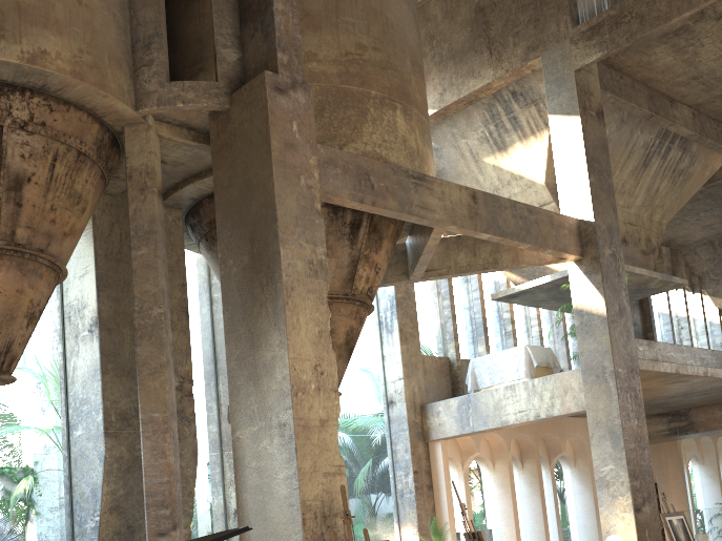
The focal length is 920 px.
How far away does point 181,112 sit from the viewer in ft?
35.1

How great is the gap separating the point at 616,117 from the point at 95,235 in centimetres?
1043

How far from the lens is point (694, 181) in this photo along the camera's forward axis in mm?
20479

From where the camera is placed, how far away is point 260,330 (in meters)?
9.56

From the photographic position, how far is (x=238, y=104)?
10.3 metres

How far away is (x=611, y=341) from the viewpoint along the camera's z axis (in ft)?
47.0

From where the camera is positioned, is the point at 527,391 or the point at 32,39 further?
the point at 527,391

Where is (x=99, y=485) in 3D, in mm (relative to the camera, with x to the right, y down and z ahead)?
(-3274, 2683, 11345)

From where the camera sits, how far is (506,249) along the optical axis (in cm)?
1514

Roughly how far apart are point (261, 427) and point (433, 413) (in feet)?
27.9

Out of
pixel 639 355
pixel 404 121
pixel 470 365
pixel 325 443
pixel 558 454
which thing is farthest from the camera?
pixel 558 454

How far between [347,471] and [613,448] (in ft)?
146

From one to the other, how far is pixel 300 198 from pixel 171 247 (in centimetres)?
363

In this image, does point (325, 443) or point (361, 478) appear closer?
point (325, 443)

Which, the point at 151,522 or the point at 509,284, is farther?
the point at 509,284

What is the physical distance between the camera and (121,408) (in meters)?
11.6

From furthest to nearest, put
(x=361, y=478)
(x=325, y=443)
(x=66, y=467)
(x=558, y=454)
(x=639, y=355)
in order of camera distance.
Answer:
(x=361, y=478) > (x=66, y=467) > (x=558, y=454) > (x=639, y=355) > (x=325, y=443)

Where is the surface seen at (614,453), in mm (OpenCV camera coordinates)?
(3917, 2809, 13965)

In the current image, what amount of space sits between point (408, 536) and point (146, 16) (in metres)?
10.5

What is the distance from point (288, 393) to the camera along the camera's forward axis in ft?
29.8

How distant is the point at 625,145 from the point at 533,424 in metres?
5.96

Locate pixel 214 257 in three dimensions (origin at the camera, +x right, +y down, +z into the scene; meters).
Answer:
(-2.05, -0.16, 13.16)

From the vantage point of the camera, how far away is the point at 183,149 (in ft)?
38.0
